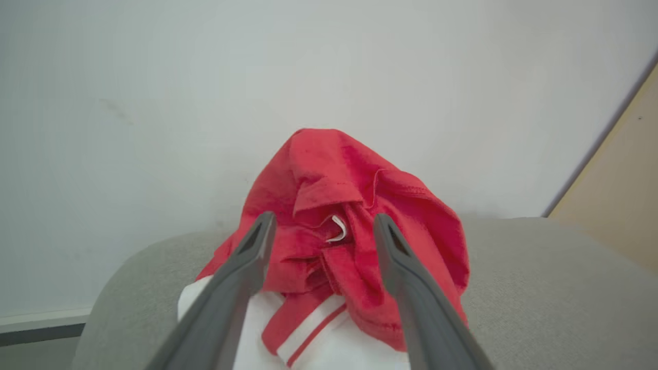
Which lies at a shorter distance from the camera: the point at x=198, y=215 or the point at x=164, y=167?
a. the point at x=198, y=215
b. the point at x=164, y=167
b
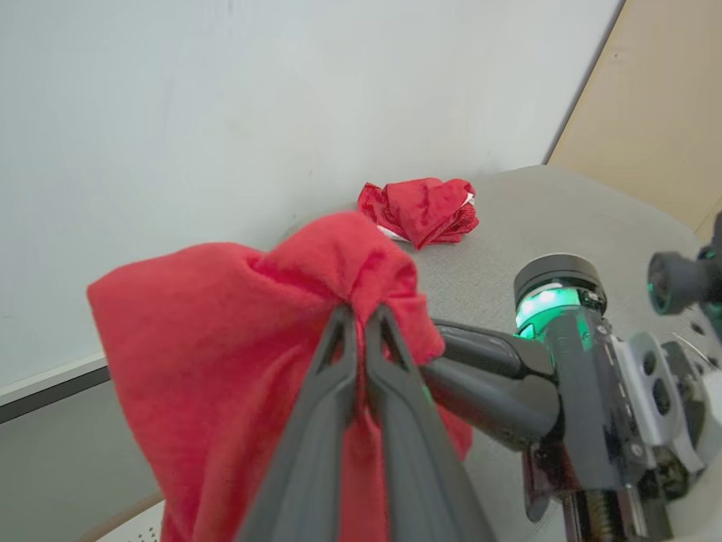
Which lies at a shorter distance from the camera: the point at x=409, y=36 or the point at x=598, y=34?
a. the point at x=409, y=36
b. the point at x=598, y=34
a
